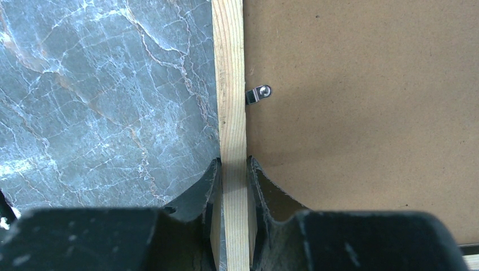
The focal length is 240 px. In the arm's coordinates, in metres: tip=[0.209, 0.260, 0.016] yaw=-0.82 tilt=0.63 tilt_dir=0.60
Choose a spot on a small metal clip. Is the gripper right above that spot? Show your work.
Small metal clip: at (260, 92)
Going straight down, the gripper lands at: (235, 163)
Gap right in the image ≈ 0.014 m
Gap up in the image ≈ 0.043 m
Image right, in the arm's axes = (cos(yaw), sin(yaw)) = (cos(-0.82), sin(-0.82)) = (0.682, -0.731)
Image up, in the arm's axes = (-sin(yaw), cos(yaw)) = (0.731, 0.682)
Move = gap right × image right + gap up × image up = 0.014 × (0.682, -0.731) + 0.043 × (0.731, 0.682) = (0.041, 0.019) m
Target = tip + move = (0.209, 0.260) + (0.041, 0.019) = (0.250, 0.279) m
Length of the move = √(0.041² + 0.019²) = 0.045 m
Lined up (within 0.02 m)? 0.045 ≥ 0.02, so no
